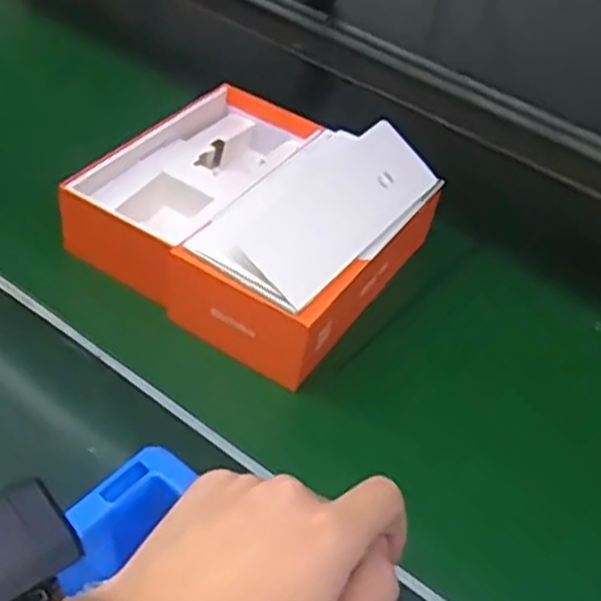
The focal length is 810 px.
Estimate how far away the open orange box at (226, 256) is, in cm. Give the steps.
Edges: (72, 173), (333, 347)
True span ≈ 21.8 cm
Span in the image = sqrt((333 - 72)^2 + (347 - 173)^2) = 314 px
Depth = focal length * true span / span in the image = 810 * 21.8 / 314 = 56.2 cm
